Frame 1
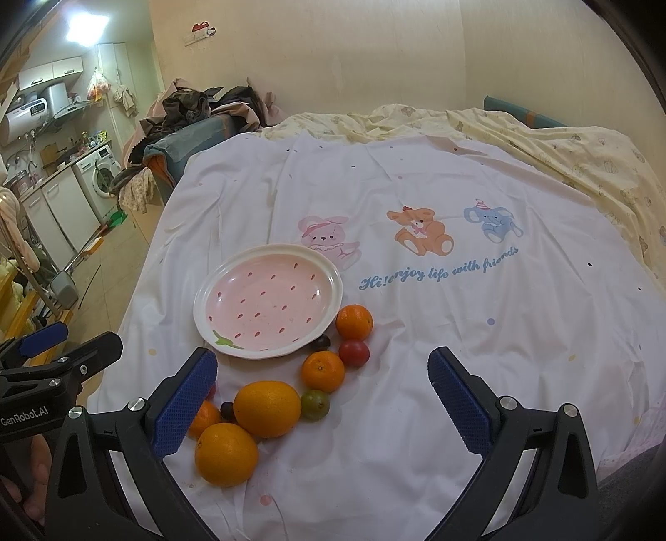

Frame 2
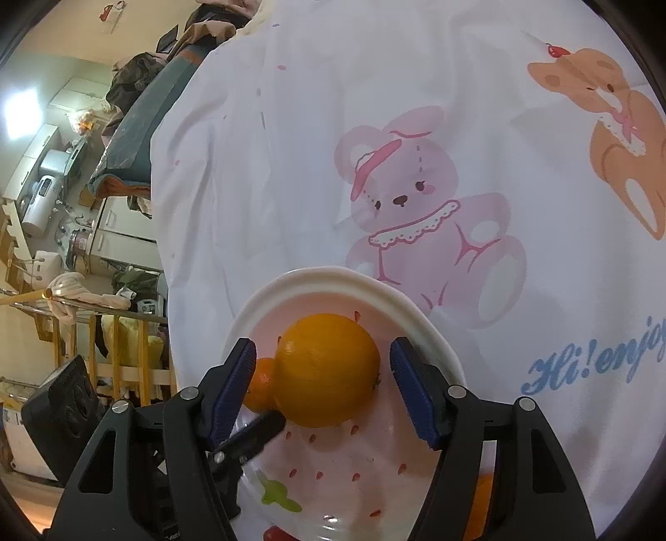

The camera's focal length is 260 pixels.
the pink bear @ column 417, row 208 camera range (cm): 13.3
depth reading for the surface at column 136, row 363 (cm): 132.2
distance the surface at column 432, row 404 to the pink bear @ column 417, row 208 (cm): 10.3
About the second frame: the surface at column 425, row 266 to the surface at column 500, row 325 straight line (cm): 5.1
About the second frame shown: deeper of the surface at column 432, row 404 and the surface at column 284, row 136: surface at column 284, row 136
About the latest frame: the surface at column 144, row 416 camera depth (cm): 6.4
